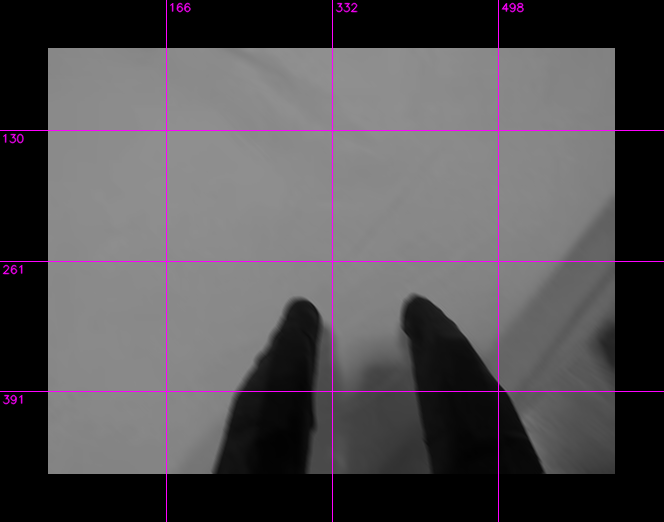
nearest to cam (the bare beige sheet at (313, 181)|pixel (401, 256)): pixel (401, 256)
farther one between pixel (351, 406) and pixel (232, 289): pixel (232, 289)
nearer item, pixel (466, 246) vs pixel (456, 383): pixel (456, 383)
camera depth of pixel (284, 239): 0.175 metres
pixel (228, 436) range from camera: 0.061 metres
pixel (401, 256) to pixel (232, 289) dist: 0.078 metres
